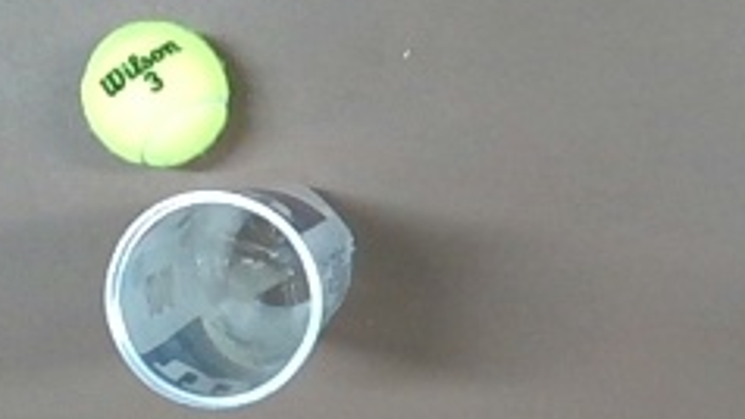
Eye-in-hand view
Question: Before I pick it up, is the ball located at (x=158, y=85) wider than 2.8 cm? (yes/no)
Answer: yes

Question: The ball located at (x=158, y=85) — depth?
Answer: 557 mm

